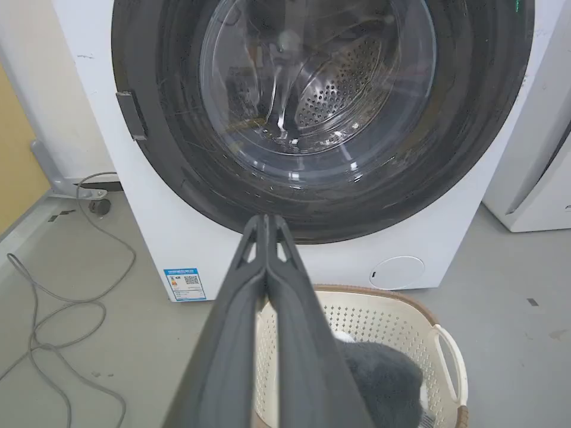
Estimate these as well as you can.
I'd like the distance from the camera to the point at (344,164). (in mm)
479 mm.
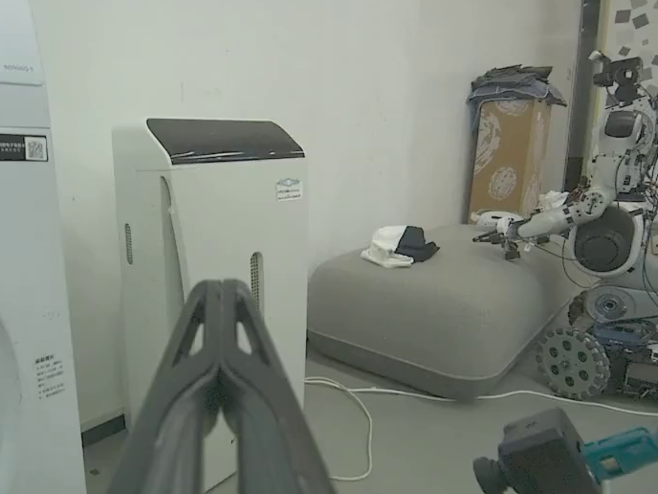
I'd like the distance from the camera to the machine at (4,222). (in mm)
379 mm.
